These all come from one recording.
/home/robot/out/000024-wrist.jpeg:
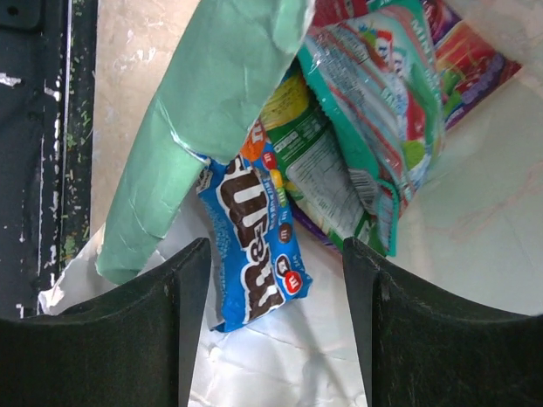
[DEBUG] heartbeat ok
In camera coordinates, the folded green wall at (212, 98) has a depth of 7 centimeters.
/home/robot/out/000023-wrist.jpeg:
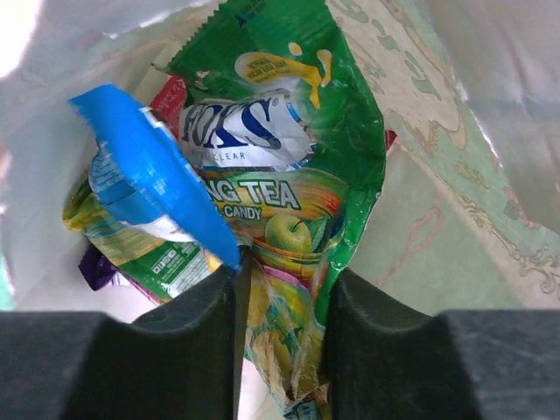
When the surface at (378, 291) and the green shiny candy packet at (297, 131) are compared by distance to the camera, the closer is the surface at (378, 291).
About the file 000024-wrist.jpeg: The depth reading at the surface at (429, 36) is 22 centimeters.
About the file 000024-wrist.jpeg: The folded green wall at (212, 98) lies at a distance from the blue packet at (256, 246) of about 10 centimeters.
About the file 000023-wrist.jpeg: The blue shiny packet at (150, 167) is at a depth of 10 centimeters.
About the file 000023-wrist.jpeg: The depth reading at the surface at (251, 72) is 13 centimeters.
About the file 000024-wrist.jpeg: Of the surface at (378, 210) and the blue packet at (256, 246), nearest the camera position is the blue packet at (256, 246).
